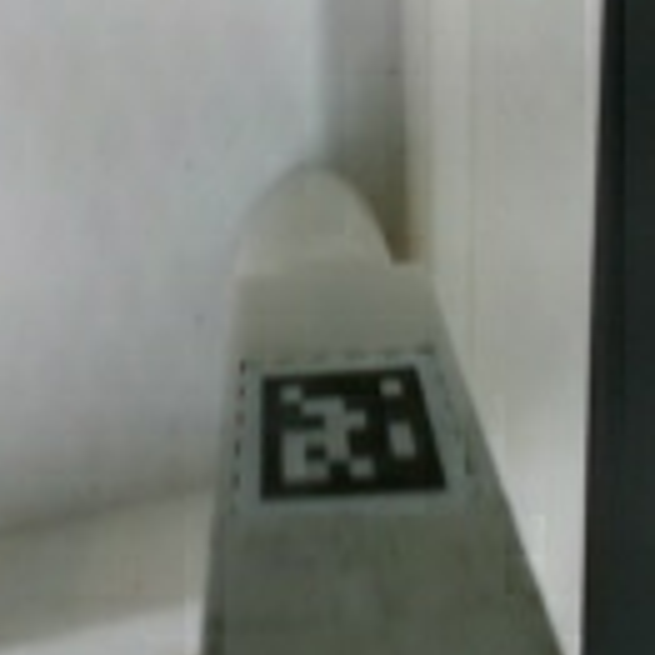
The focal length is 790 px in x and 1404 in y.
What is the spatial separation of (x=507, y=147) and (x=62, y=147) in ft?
0.265

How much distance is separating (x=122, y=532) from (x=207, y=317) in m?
0.030

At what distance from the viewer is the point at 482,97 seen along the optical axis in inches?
5.03

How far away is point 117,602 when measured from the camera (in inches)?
5.77

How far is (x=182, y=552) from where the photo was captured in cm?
15.4

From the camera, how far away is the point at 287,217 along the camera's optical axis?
14.9 centimetres

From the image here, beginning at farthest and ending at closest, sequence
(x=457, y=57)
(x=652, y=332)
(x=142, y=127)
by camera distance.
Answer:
(x=652, y=332)
(x=142, y=127)
(x=457, y=57)

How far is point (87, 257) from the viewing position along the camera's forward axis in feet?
0.497

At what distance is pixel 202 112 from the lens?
0.149 meters

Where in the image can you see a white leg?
(367, 547)

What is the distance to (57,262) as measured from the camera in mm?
151

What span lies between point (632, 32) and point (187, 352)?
9.5cm

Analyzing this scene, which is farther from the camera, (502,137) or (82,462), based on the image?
(82,462)

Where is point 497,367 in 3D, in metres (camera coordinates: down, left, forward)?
(0.004, -0.029, 0.137)

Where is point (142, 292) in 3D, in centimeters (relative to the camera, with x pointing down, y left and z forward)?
(-0.4, 3.6, 15.4)

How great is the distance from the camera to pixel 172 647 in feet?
0.474

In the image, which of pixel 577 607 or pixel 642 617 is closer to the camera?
pixel 577 607

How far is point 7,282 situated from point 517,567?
0.112 meters
